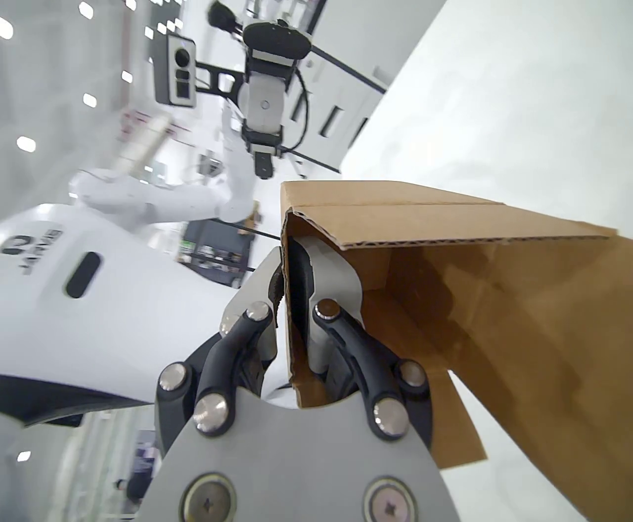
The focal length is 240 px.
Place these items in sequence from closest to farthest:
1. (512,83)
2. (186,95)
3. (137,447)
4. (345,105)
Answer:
(186,95), (512,83), (345,105), (137,447)

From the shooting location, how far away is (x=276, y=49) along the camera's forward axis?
8.62 inches

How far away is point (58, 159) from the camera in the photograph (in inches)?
191.33

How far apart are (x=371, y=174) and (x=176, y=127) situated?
770.5 centimetres

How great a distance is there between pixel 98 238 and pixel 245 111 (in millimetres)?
266

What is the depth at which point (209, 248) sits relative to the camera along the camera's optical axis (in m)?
4.414

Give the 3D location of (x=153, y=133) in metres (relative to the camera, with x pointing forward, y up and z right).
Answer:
(6.161, 3.117, -4.146)

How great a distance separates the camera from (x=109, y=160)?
5.670 metres

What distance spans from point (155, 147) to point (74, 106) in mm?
1749

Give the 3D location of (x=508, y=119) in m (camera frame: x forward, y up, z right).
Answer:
(0.313, 0.186, 0.282)

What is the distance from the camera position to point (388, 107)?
0.587 meters

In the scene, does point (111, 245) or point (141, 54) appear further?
point (141, 54)

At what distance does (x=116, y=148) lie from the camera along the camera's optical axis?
578.7cm

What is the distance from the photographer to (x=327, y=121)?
0.919 m

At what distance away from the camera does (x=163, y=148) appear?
622.8 cm

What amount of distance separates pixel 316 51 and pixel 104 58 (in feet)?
24.564

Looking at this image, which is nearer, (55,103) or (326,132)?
(326,132)
